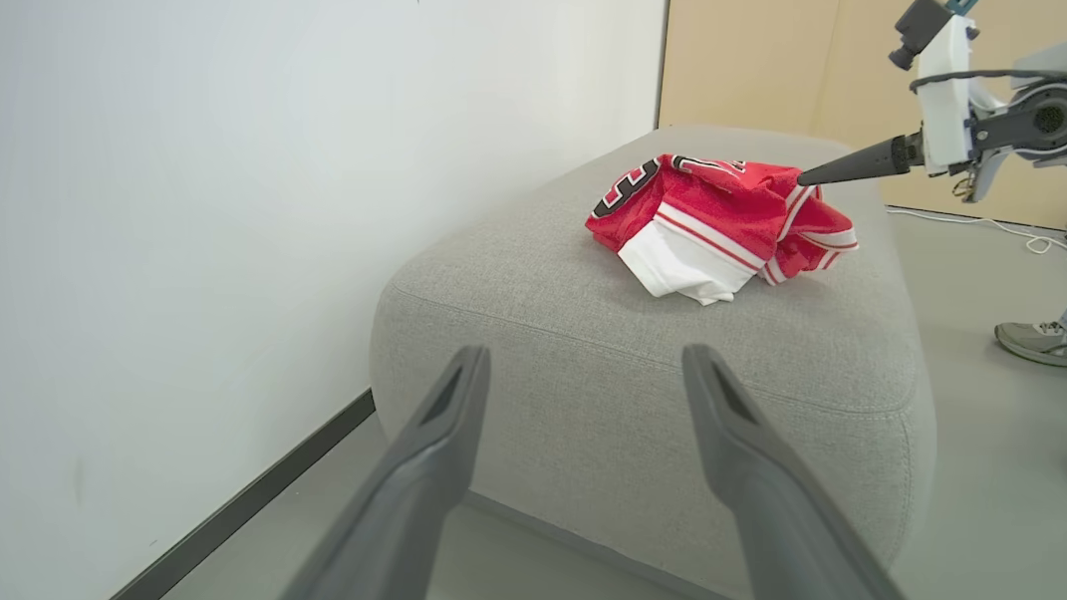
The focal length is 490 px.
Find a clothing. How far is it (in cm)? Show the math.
Position in the image: (708, 222)
Edges: (588, 219), (856, 246)
Size in the image = √((856 - 588)² + (246 - 219)²) = 269 px
True size ≈ 22.8 cm
Distance from the camera = focal length · true size / size in the image = 490 · 22.8 / 269 = 41.5 cm
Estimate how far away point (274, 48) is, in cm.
50.2
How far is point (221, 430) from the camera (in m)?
0.546
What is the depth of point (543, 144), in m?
1.073
